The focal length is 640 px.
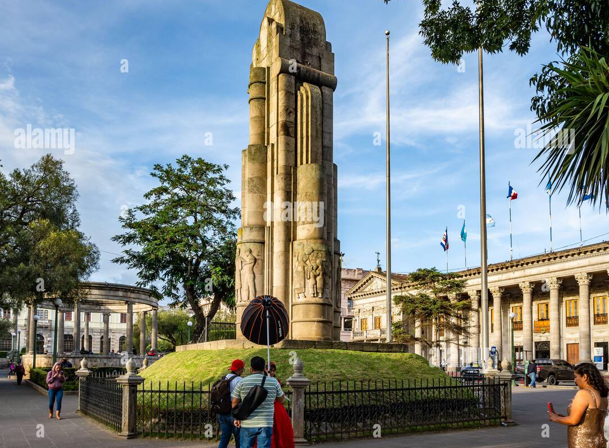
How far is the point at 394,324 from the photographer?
65449 millimetres

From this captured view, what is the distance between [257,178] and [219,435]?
9.99m

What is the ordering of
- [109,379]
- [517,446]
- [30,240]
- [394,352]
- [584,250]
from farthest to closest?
[584,250] → [30,240] → [394,352] → [109,379] → [517,446]

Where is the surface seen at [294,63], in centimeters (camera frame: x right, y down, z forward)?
(-34, -531, 2111)

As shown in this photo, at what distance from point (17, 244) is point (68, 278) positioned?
10.9 ft

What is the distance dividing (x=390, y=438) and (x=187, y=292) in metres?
25.3

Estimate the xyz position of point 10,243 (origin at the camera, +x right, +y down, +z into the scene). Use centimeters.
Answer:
(-1642, 111, 3517)

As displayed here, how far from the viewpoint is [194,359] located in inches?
708

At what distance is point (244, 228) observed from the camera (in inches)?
833

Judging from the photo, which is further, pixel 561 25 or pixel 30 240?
pixel 30 240

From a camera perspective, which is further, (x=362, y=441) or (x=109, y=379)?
(x=109, y=379)

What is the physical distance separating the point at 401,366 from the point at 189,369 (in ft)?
19.4

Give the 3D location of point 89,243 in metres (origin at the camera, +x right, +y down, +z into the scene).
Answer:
(-14.07, 1.30, 41.34)

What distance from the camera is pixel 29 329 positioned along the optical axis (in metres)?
54.8

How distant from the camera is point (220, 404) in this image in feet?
30.7

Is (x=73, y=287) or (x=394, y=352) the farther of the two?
(x=73, y=287)

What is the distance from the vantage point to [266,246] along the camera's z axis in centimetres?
2095

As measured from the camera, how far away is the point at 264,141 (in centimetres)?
2188

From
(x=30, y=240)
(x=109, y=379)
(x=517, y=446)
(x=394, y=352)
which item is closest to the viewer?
(x=517, y=446)

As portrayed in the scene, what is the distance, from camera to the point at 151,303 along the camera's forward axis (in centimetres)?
6631

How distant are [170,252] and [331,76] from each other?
18.6 meters

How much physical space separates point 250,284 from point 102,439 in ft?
25.9

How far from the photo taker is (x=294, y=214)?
2054cm
